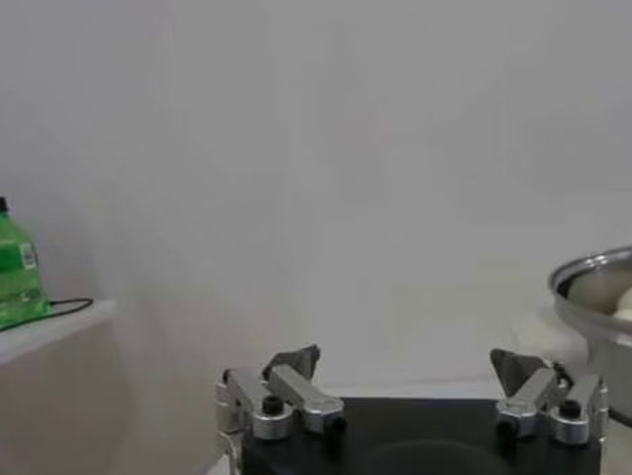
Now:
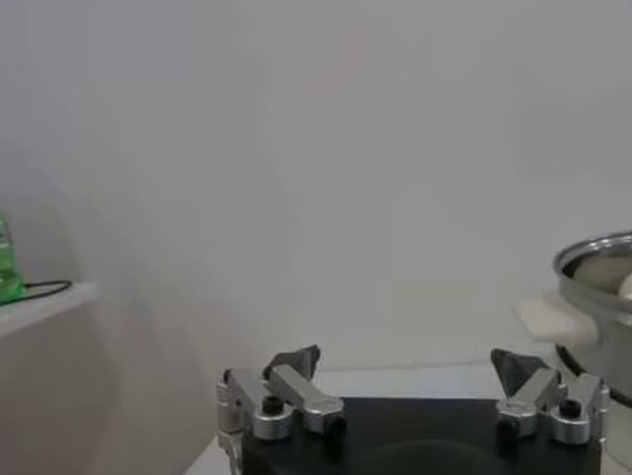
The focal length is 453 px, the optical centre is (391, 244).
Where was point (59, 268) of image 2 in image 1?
[78, 282]
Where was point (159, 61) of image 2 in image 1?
[174, 86]
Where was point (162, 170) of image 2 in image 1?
[177, 191]
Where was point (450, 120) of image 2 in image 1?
[454, 138]
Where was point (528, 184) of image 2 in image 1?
[532, 199]
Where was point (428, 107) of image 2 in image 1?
[432, 126]
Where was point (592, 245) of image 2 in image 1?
[589, 261]
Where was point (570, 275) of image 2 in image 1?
[564, 294]
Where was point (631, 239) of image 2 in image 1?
[627, 255]
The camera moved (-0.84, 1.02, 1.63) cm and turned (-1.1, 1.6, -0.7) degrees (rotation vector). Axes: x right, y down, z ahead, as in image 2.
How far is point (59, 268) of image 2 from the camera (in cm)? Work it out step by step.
Match in image 1: (78, 282)
Lens distortion: small
Corrected for the turn = (78, 282) rotated by (1.1, -1.6, 0.7) degrees = (59, 270)
Shift in y = 270 - 268 = 2 px, too small to triangulate
Estimated depth ≈ 76.4 cm
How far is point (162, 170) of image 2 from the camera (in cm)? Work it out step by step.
Match in image 1: (177, 191)
Lens distortion: small
Corrected for the turn = (177, 191) rotated by (1.1, -1.6, 0.7) degrees = (161, 179)
Shift in y = 179 - 170 = 9 px, too small to triangulate
Estimated depth ≈ 70.2 cm
